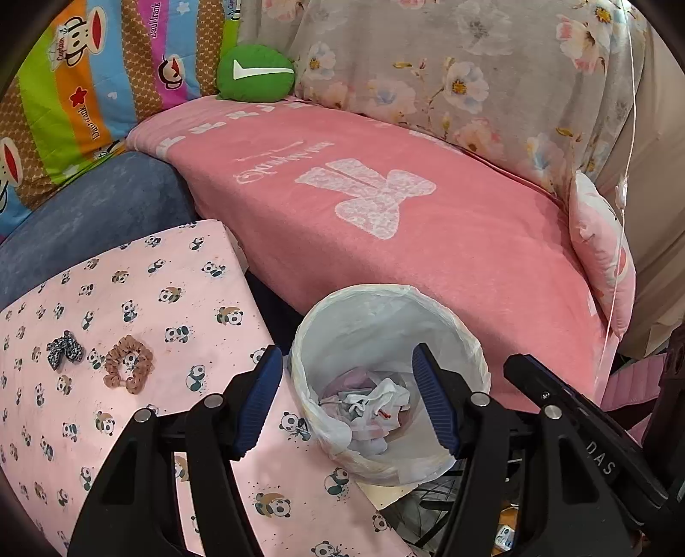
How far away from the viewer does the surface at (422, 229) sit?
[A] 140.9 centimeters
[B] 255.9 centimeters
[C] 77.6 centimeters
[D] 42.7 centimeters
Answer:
[D] 42.7 centimeters
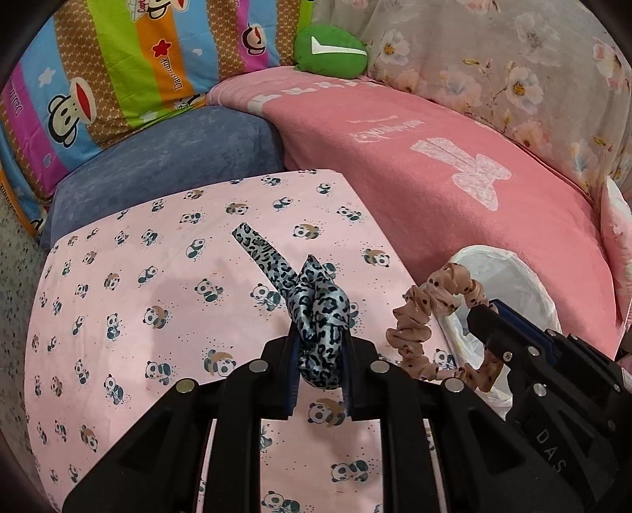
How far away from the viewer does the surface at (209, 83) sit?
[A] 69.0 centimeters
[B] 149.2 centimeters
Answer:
[A] 69.0 centimeters
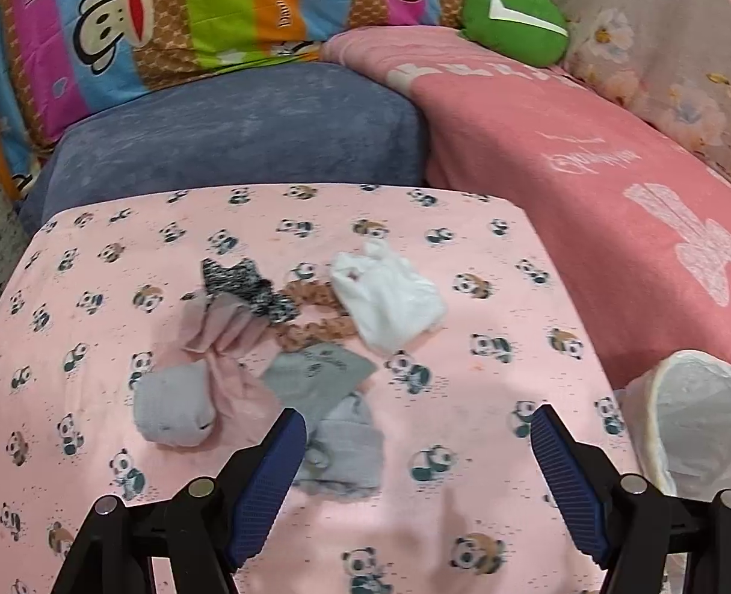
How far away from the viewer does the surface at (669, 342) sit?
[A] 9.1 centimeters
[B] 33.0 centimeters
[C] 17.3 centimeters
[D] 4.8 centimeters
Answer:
[B] 33.0 centimeters
